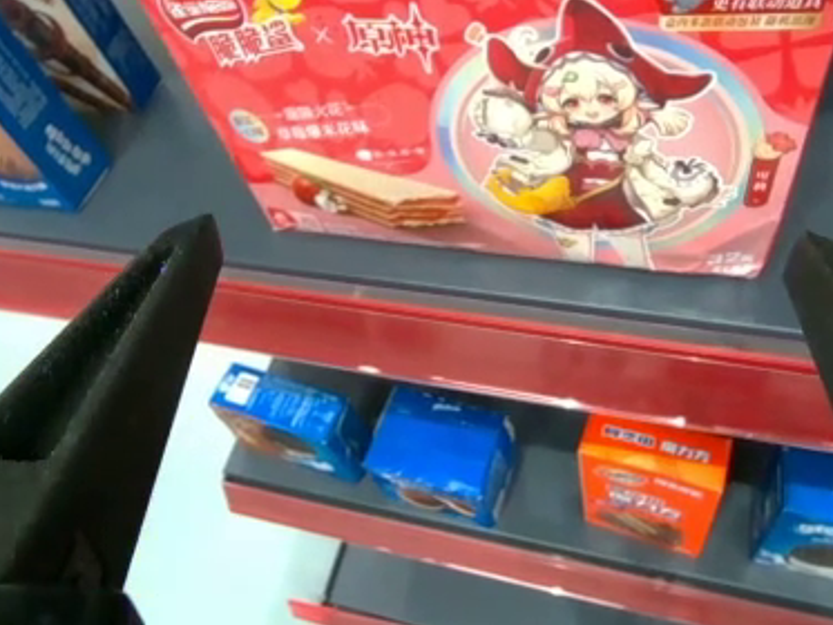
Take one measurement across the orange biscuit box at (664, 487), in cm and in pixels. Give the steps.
Real size ≈ 10.3 cm
Edges: (579, 470), (719, 498)
Size in pixels = √((719 - 579)² + (498 - 470)²) = 143 px
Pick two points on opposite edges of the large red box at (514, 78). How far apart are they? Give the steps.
Real size ≈ 22.4 cm
Edges: (186, 78), (822, 78)
Size in pixels = 822 - 186 = 636 px
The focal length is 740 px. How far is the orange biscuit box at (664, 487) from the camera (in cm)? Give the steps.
Depth = focal length · real size / size in pixels = 740 · 10.3 / 143 = 53.3 cm
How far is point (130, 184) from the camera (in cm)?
40.1
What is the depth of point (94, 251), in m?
0.377
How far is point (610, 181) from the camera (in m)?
0.269
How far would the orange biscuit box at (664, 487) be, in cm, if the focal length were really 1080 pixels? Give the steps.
Depth = focal length · real size / size in pixels = 1080 · 10.3 / 143 = 77.8 cm
